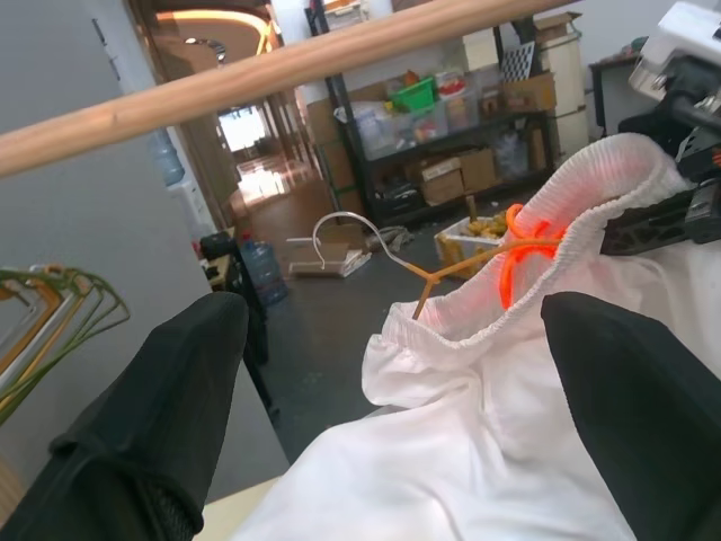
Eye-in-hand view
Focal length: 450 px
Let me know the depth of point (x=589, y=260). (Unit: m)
~0.23 meters

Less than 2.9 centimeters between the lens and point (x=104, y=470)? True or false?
False

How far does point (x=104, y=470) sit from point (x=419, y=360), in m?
~0.25 meters

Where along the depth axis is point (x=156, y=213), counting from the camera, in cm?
~85 centimeters

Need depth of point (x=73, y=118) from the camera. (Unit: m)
~0.28 meters

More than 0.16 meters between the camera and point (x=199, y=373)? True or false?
False

